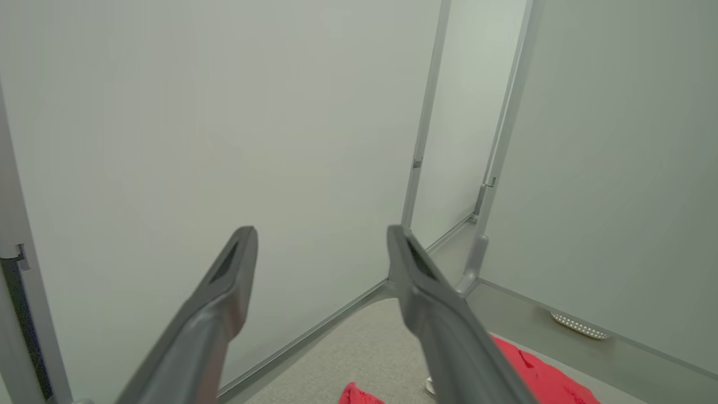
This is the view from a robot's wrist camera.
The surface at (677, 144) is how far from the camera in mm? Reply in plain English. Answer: The camera is 634 millimeters from the surface at (677, 144).
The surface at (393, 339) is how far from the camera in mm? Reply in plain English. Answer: The camera is 480 millimeters from the surface at (393, 339).
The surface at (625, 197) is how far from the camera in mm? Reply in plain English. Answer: The camera is 699 millimeters from the surface at (625, 197).
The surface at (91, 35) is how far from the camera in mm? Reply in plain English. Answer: The camera is 300 millimeters from the surface at (91, 35).
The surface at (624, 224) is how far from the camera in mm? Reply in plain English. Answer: The camera is 710 millimeters from the surface at (624, 224).
